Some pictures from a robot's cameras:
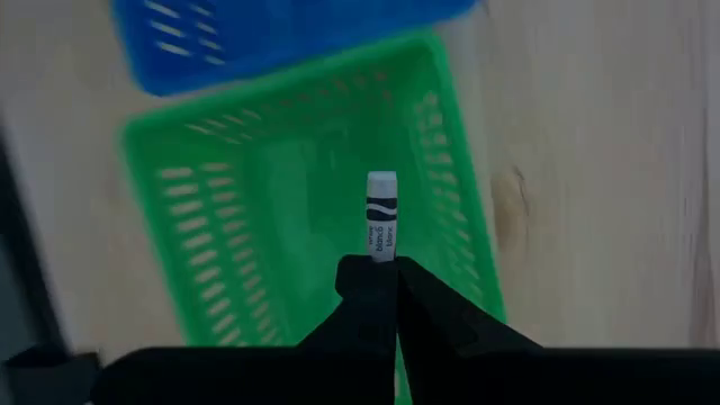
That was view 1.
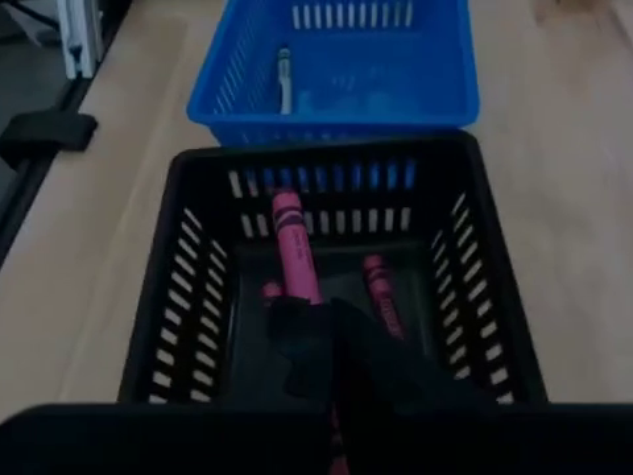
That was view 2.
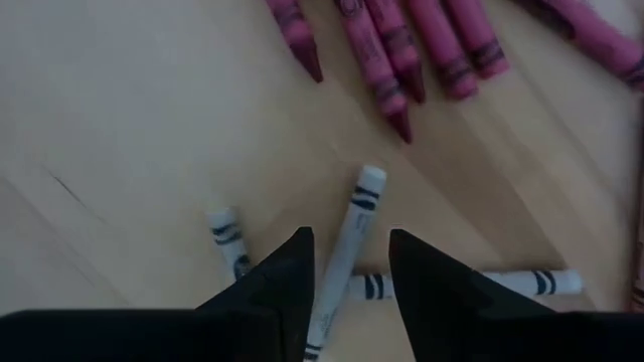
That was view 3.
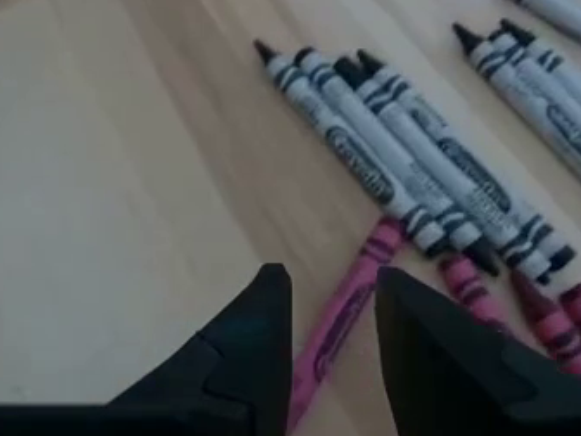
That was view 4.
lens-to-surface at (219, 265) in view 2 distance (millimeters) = 186
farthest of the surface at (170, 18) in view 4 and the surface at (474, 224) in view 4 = surface at (170, 18) in view 4
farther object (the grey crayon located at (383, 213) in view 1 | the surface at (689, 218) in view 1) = surface at (689, 218) in view 1
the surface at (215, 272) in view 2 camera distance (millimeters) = 178
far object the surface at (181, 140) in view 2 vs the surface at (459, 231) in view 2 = surface at (181, 140) in view 2
